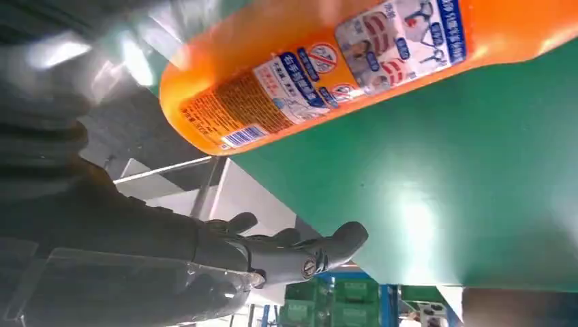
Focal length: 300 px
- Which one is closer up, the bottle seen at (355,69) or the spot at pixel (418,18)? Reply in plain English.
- Between the bottle seen at (355,69) and the spot at pixel (418,18), the lens is nearest to the spot at pixel (418,18).
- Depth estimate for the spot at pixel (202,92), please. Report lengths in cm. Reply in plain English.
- The distance from the camera to the spot at pixel (202,92) is 17.6 centimetres.
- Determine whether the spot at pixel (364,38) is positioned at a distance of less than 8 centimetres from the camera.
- no
